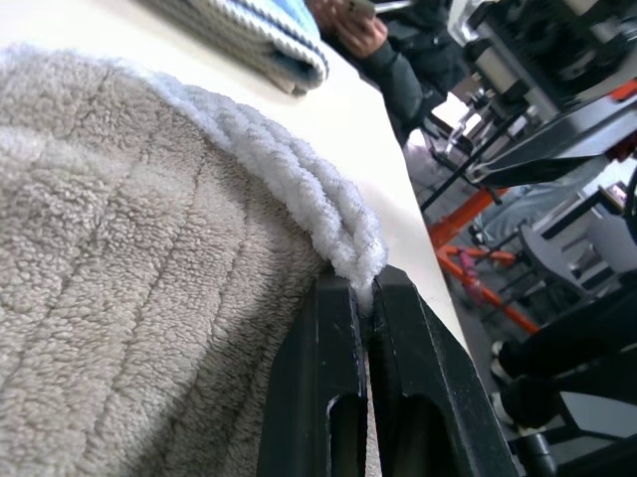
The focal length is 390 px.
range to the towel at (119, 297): 0.07 metres
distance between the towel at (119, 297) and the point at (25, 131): 0.04 metres
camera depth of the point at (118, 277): 0.07 metres
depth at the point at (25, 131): 0.08 metres
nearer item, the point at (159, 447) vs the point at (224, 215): the point at (159, 447)
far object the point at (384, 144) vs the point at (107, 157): the point at (384, 144)
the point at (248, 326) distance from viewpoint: 0.08 metres
